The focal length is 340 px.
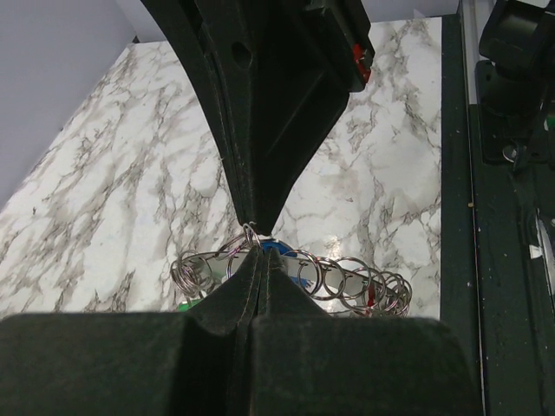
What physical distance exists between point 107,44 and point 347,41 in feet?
2.75

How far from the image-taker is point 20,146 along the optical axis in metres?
0.62

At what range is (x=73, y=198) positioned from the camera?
0.56 m

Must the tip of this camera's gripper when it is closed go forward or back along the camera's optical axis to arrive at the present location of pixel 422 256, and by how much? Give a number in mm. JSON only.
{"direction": "forward", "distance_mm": 227}

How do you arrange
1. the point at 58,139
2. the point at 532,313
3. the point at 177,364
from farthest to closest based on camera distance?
the point at 58,139
the point at 532,313
the point at 177,364

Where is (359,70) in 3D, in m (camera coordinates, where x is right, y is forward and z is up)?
(0.036, 0.154, 0.064)

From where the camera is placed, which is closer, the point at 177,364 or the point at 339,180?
the point at 177,364

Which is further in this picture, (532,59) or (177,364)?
(532,59)

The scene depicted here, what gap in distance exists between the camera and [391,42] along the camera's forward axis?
0.60 m

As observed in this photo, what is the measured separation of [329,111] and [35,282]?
0.51 meters

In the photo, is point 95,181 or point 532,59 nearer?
point 532,59

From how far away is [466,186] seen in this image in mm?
418

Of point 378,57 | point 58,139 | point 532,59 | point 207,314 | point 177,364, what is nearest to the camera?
point 177,364

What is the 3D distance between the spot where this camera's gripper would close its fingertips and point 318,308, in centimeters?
7.0

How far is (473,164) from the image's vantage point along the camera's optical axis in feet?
1.41

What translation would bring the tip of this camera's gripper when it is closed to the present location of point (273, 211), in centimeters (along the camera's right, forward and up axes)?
(0.3, 0.8, 1.9)

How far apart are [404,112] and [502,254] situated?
24.6 cm

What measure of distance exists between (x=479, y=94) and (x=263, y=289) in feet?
1.69

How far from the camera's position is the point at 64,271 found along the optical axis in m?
0.48

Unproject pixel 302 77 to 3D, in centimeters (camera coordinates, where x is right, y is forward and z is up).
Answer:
(1.0, 14.8, 5.9)

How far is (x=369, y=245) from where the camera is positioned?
398 mm

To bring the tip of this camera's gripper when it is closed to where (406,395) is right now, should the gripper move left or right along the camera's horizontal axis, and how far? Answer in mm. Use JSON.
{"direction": "right", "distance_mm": 17}

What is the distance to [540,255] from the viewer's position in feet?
1.14

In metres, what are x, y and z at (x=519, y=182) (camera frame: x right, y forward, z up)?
(0.283, 0.398, 0.035)

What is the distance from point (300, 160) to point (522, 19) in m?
0.35

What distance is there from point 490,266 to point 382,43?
0.44 metres

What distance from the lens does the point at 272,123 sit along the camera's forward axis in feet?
0.47
